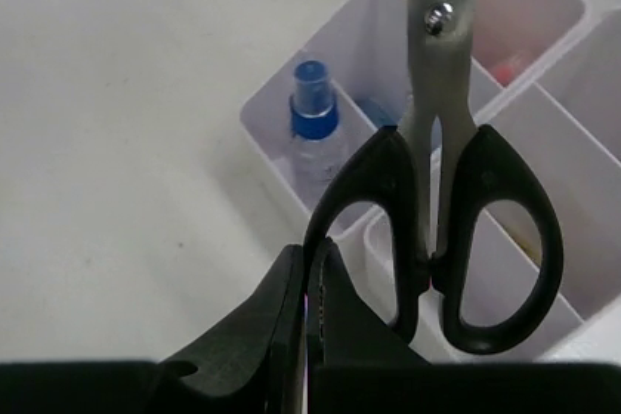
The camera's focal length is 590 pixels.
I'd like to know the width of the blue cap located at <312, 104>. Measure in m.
0.019 meters.
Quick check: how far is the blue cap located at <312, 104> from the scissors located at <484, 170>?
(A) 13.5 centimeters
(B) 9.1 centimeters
A
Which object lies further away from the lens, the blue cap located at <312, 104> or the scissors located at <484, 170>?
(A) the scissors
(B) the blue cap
B
